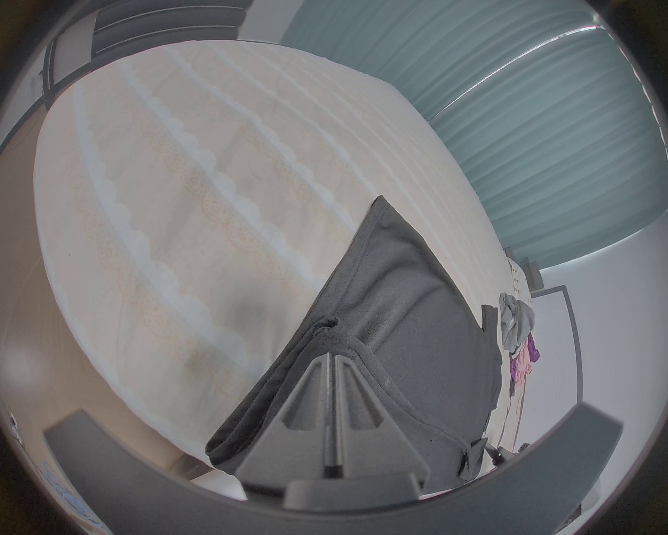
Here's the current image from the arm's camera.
- deeper of the point at column 262, row 169 and the point at column 447, row 223: the point at column 447, row 223
- the point at column 365, row 307–the point at column 362, row 109 distance: 41.5 cm
- line length the point at column 262, row 169 to the point at column 447, row 223: 38.8 cm
- the point at column 173, row 329 to the point at column 490, row 212 dist: 194.7 cm
- depth to the point at column 362, row 109: 31.7 cm
